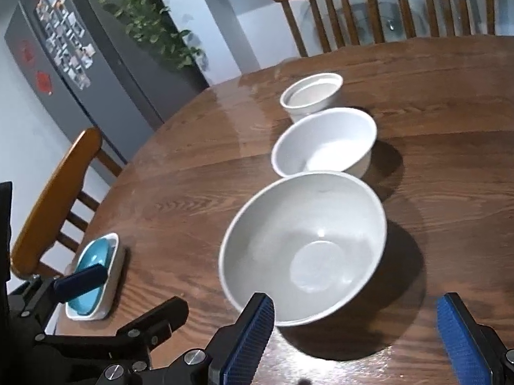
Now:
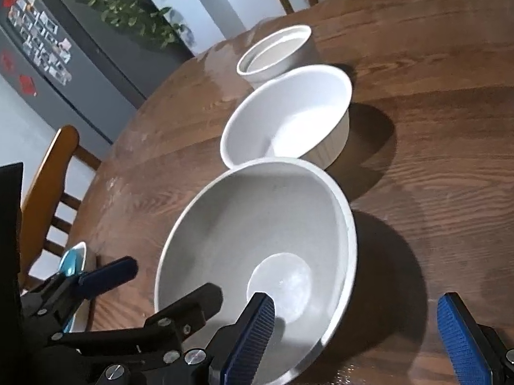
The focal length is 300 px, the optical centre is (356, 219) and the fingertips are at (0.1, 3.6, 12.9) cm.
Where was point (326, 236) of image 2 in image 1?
[359, 228]
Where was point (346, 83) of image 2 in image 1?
[371, 123]
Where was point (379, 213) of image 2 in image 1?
[392, 216]
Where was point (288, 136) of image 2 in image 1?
[320, 159]
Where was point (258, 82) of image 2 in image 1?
[299, 115]
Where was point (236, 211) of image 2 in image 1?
[287, 209]
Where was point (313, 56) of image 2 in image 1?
[342, 99]
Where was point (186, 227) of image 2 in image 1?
[245, 219]
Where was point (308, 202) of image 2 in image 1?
[348, 203]
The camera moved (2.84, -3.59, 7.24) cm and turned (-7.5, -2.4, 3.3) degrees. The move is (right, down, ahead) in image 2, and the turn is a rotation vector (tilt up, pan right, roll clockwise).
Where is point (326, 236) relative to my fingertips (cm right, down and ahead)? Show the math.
In image 1: (359, 228)
Lens distortion: small
Corrected for the turn = (359, 228) rotated by (7.5, 2.4, -3.3) degrees = (371, 188)
Parallax in y = 188 - 236 = -48 px
Pixels from centre = 188 - 219 = -31 px
Depth = (focal length * move down - pixels from centre * move ahead) / parallax = (300 * (-3.59) - (-31) * 7.24) / (-48) = (-1077 - (-224.44)) / (-48) = -852.56 / (-48) = 17.8 cm
Right of the camera = (x - centre x) * depth / focal length = (326 - 356) * 17.8 / 300 = -1.8 cm
Down from the camera = (y - centre y) * depth / focal length = (236 - 219) * 17.8 / 300 = 1.0 cm
From the fingertips = (right, down, depth) - fingertips = (-1.8, 1.0, 17.8) - (0.1, 3.6, 12.9) = (-1.9, -2.6, 4.9) cm
Is that point where the fingertips would close? no
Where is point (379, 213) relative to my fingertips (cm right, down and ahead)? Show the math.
In image 1: (392, 216)
Lens distortion: small
Corrected for the turn = (392, 216) rotated by (7.5, 2.4, -3.3) degrees = (404, 174)
Parallax in y = 174 - 213 = -39 px
Pixels from centre = 174 - 219 = -45 px
Depth = (focal length * move down - pixels from centre * move ahead) / parallax = (300 * (-3.59) - (-45) * 7.24) / (-39) = (-1077 - (-325.8)) / (-39) = -751.2 / (-39) = 19.3 cm
Right of the camera = (x - centre x) * depth / focal length = (379 - 356) * 19.3 / 300 = 1.5 cm
Down from the camera = (y - centre y) * depth / focal length = (213 - 219) * 19.3 / 300 = -0.4 cm
From the fingertips = (right, down, depth) - fingertips = (1.5, -0.4, 19.3) - (0.1, 3.6, 12.9) = (1.4, -4.0, 6.4) cm
Is that point where the fingertips would close? no
